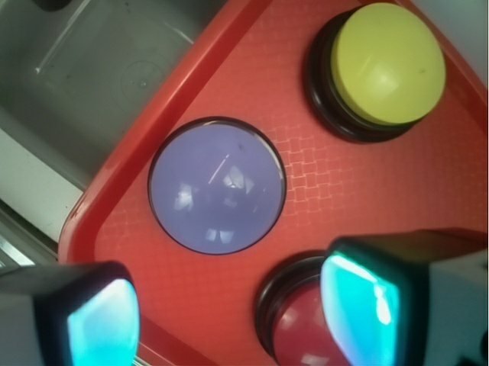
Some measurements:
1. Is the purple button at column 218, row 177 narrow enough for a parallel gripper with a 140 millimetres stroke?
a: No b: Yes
b: Yes
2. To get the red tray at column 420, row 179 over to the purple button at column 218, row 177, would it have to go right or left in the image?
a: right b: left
b: left
